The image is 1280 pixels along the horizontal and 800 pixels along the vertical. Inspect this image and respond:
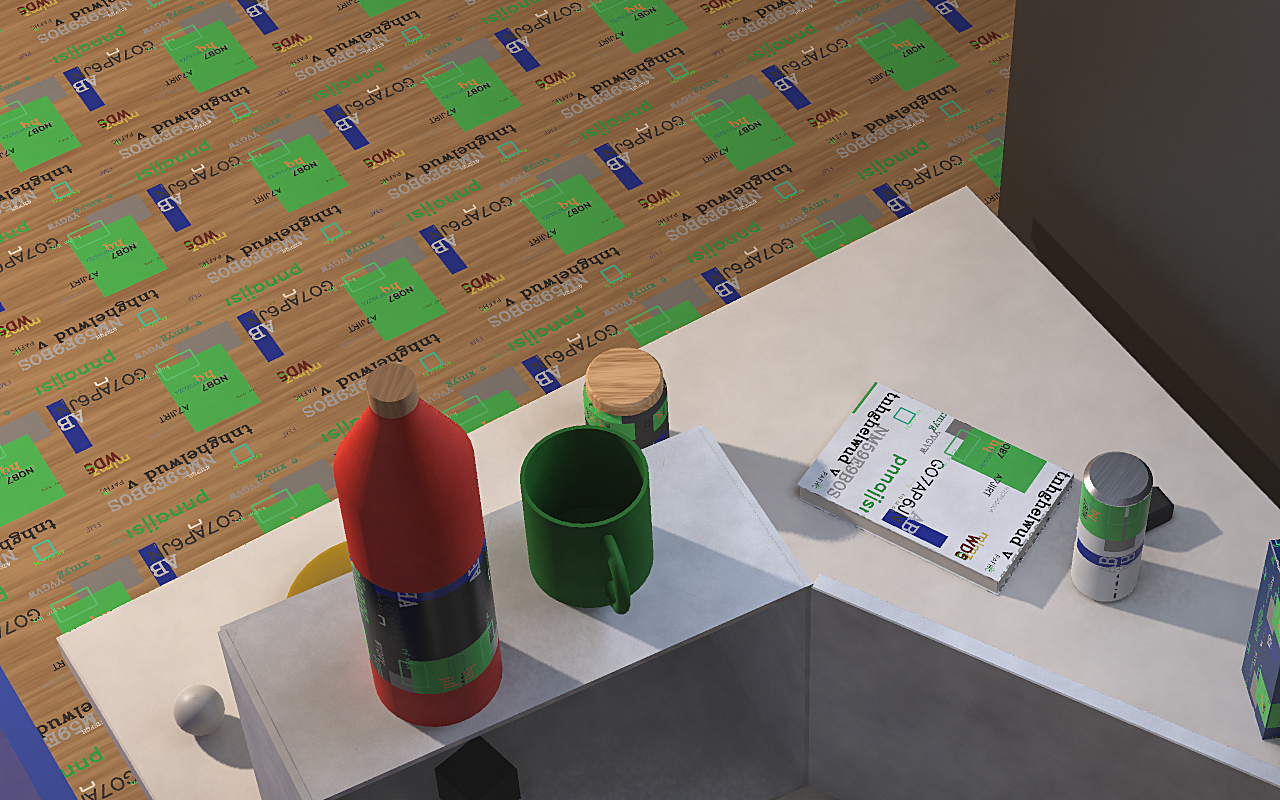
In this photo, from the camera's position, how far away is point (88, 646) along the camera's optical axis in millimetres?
2342

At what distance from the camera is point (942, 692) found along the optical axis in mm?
2041

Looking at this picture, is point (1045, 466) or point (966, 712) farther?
point (1045, 466)

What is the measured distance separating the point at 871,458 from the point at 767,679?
0.272 m

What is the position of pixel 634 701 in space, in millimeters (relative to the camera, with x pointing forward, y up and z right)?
(2282, -235, -4)

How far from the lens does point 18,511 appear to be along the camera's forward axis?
3.315 meters

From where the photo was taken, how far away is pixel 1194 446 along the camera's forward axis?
2.427 metres

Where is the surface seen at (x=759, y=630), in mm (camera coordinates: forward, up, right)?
(2179, -172, 89)

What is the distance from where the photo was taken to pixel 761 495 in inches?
94.96

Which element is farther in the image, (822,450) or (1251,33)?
(822,450)

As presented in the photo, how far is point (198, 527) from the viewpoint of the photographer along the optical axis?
3291 millimetres

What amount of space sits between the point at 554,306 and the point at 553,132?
288 millimetres

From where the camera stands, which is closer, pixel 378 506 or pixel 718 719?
pixel 378 506

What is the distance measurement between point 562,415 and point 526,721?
310 millimetres

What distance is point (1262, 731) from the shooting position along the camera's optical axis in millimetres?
2241

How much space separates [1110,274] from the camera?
2564 mm

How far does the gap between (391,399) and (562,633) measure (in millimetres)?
325

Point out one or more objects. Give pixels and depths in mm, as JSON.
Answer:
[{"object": "can", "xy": [1111, 526], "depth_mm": 2250}, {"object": "mug", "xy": [585, 493], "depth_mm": 2063}]
